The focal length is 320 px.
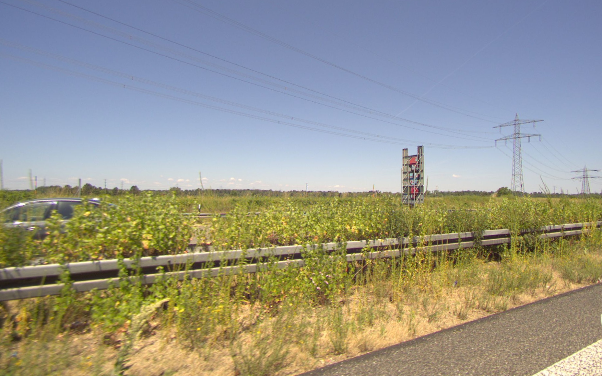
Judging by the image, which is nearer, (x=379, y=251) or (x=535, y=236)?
(x=379, y=251)

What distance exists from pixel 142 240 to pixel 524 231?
787cm

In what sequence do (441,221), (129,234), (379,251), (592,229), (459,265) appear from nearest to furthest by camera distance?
(129,234) → (379,251) → (459,265) → (441,221) → (592,229)

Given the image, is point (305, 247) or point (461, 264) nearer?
point (305, 247)

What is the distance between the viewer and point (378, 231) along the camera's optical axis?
5375 millimetres

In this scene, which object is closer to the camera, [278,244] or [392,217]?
[278,244]

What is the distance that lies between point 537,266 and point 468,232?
1.24 meters

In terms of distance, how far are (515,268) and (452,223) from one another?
4.63ft

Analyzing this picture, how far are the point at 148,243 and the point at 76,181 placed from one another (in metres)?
19.5

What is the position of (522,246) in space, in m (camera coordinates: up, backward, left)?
(-1.22, -6.80, -4.78)

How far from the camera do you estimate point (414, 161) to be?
34.9 meters

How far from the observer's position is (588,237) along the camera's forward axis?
8.67 m

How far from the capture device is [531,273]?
198 inches

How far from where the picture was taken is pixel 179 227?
152 inches

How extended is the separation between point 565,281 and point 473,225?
170cm

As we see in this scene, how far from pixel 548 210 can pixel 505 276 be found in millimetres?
4523

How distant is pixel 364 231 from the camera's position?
5.10 m

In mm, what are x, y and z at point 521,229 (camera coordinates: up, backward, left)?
(-947, -7406, -5186)

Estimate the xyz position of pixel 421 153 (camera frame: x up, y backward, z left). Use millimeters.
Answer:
(3623, -34210, -13052)

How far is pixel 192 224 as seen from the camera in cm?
391

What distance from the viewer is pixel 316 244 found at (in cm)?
455

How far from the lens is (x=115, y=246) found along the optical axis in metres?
3.70

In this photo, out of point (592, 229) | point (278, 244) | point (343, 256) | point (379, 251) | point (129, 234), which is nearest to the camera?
point (129, 234)
